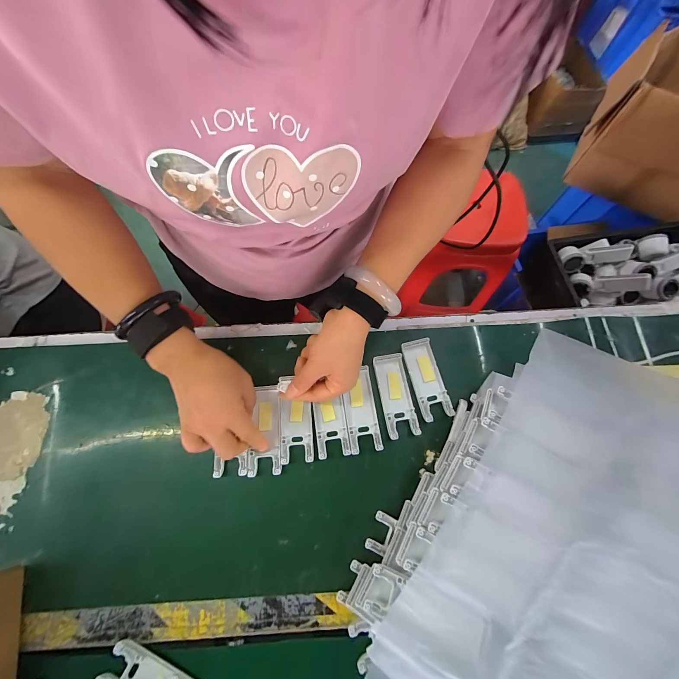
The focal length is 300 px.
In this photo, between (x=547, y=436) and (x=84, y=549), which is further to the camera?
(x=84, y=549)

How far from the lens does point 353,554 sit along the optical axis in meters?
0.326

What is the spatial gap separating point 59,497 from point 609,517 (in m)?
0.582

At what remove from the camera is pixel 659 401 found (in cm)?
31.5

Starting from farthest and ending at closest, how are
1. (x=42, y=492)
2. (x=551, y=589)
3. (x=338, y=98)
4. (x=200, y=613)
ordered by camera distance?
1. (x=42, y=492)
2. (x=200, y=613)
3. (x=551, y=589)
4. (x=338, y=98)

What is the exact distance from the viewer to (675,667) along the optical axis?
245 millimetres

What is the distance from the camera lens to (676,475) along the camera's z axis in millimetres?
279

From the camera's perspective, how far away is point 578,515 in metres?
0.269

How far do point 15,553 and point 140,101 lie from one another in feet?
1.593

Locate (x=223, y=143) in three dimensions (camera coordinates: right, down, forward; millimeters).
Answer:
(-69, -117, 179)

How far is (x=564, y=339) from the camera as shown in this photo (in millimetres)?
358

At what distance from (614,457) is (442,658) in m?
0.239

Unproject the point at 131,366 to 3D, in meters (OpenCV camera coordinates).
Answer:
(-0.281, 0.037, 0.405)

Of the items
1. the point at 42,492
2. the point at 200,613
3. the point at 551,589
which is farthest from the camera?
the point at 42,492

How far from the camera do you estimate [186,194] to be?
0.197m

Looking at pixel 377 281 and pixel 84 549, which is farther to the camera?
pixel 84 549

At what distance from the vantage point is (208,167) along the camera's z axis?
0.186 meters

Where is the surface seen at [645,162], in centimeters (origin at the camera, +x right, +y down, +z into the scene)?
(89.6, -51.9, 87.8)

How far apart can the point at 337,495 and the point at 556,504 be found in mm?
218

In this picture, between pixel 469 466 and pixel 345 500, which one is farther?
pixel 345 500

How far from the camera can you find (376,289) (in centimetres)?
30.5

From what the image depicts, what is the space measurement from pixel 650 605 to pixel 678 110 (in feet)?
4.063

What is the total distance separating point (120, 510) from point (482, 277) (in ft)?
4.604
